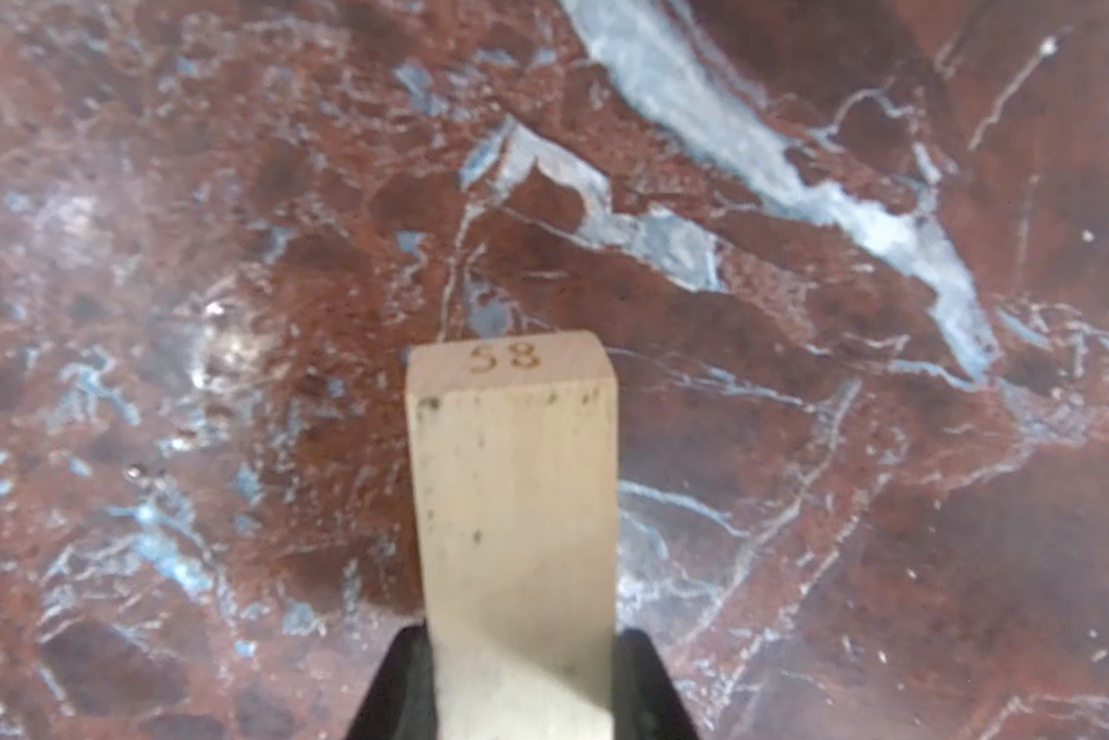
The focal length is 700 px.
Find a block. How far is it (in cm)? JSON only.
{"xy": [508, 403], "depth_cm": 7.6}
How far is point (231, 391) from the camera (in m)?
0.092
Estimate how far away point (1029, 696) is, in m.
0.128
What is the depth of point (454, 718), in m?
0.088
